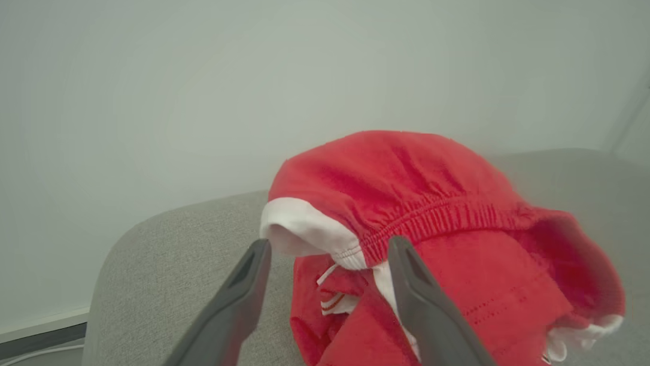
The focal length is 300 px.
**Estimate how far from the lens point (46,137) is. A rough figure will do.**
15 in

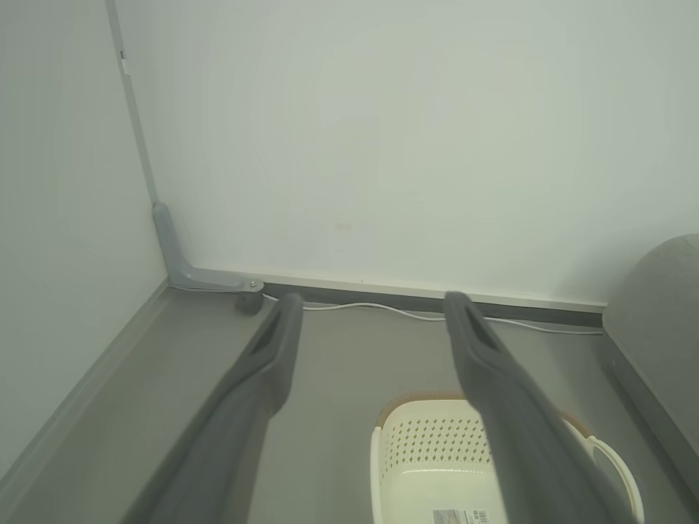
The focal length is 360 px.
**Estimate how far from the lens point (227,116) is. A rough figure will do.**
27 in

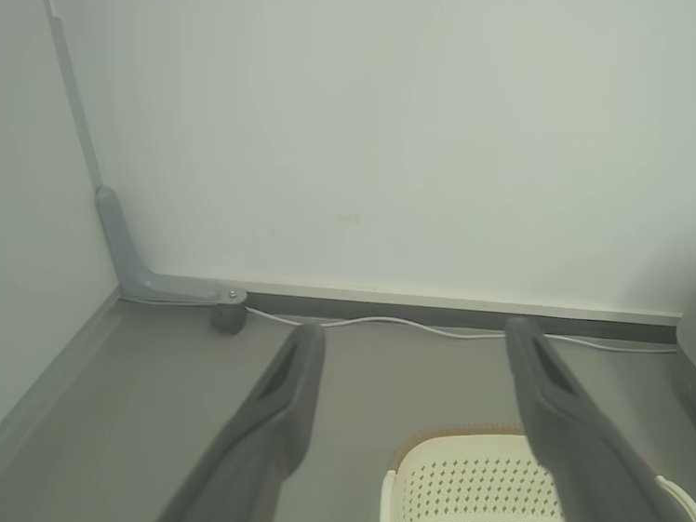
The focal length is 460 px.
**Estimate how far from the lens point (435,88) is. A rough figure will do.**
26 in

